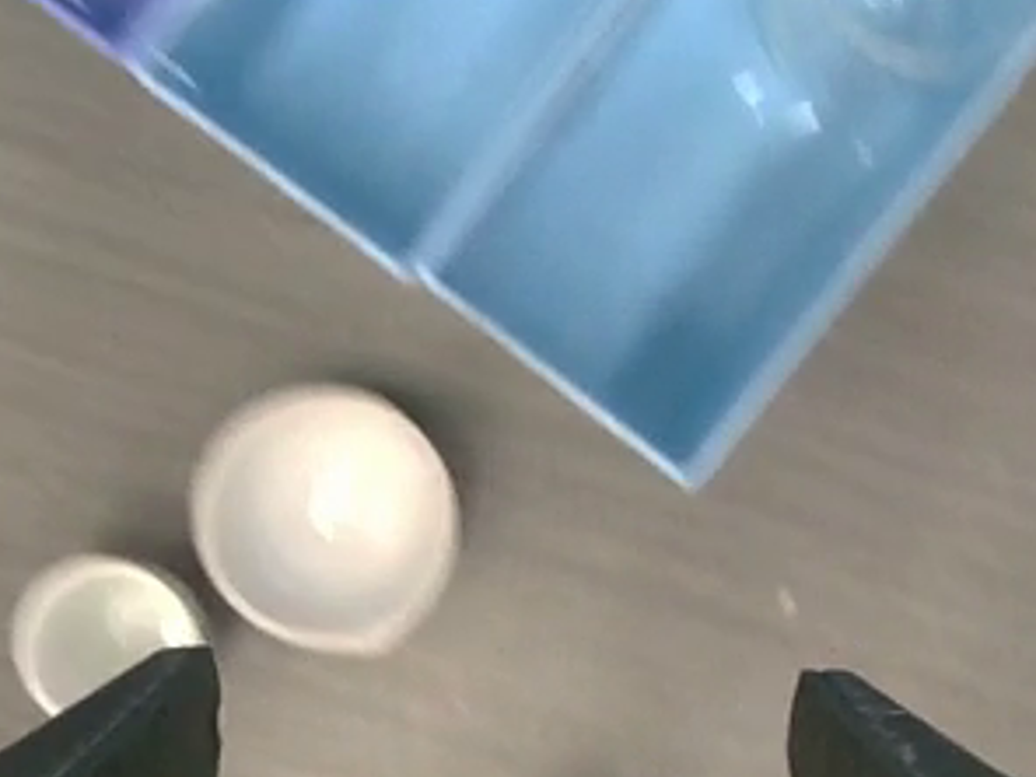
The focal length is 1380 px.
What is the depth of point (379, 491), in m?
0.350
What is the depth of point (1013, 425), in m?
0.357
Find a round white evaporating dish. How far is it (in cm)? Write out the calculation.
Pixel: (320, 491)
Edges: (323, 386), (323, 649)
Size in pixels = 649 - 386 = 263 px
Actual size ~ 6.6 cm
Depth = focal length * actual size / size in pixels = 1380 * 6.6 / 263 = 34.6 cm
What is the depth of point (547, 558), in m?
0.366
